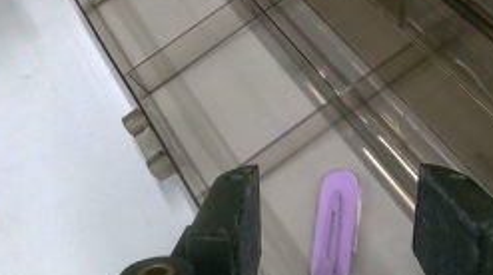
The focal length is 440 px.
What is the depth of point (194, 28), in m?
0.213
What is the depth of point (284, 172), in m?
0.178
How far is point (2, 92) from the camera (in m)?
0.224
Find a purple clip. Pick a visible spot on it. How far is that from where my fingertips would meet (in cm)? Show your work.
Where the fingertips would meet: at (338, 202), depth ≈ 11.2 cm
Purple clip: at (336, 222), depth ≈ 16.6 cm
Forward = object depth − fingertip depth = 16.6 − 11.2 = 5.4 cm
Right of the fingertips ≈ 0.3 cm
Down from the fingertips ≈ 1.1 cm
Straight-line distance = √(forward² + right² + down²) = √(5.4² + 0.3² + 1.1²) = 5.5 cm
